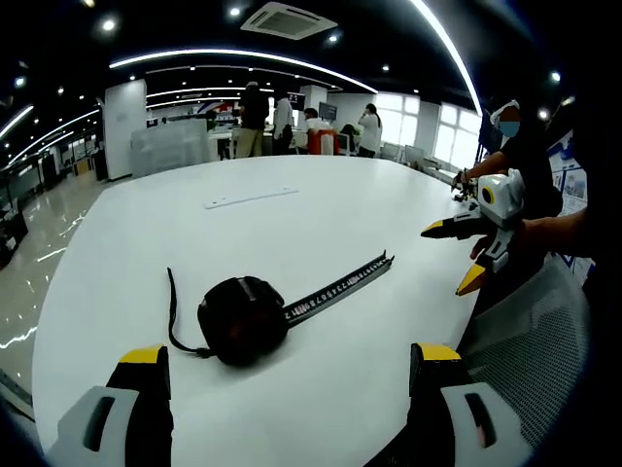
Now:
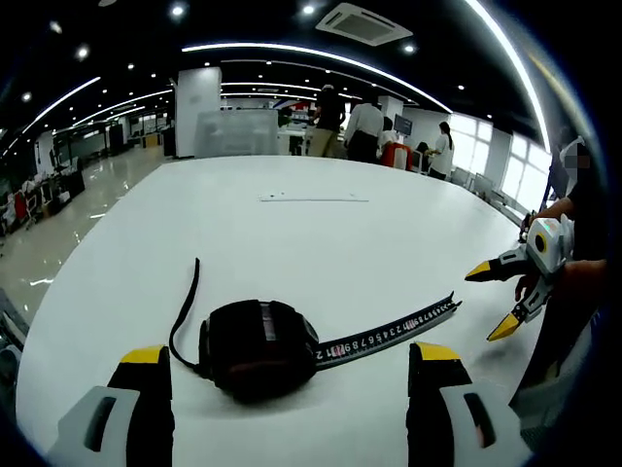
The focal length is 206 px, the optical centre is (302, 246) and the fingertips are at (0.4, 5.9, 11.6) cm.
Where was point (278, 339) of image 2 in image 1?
[257, 299]
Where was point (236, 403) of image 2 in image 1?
[233, 371]
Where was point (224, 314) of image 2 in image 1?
[215, 292]
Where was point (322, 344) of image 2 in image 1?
[287, 307]
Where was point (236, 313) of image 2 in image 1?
[224, 289]
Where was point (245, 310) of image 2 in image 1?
[229, 286]
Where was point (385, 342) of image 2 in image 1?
[335, 297]
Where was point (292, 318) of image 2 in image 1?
[264, 284]
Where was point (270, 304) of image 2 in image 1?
[244, 278]
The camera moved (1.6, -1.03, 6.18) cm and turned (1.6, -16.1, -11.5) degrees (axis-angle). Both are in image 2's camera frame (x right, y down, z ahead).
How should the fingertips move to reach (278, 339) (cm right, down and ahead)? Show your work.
Same point in image 1: (257, 299)
Lens distortion: too large to triangulate
Depth by eye: about 11.3 cm
Right of the camera: about -1.4 cm
Down from the camera: about 5.6 cm
From the fingertips = (right, down, depth) - fingertips = (-1.4, 5.6, 11.3) - (0.4, 5.9, 11.6) = (-1.8, -0.3, -0.3) cm
Between the fingers? yes
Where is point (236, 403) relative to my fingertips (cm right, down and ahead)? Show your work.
Same point in image 1: (233, 371)
Lens distortion: too large to triangulate
Depth by eye: about 13.2 cm
Right of the camera: about -5.6 cm
Down from the camera: about 13.4 cm
From the fingertips = (right, down, depth) - fingertips = (-5.6, 13.4, 13.2) - (0.4, 5.9, 11.6) = (-6.0, 7.5, 1.6) cm
Between the fingers? no
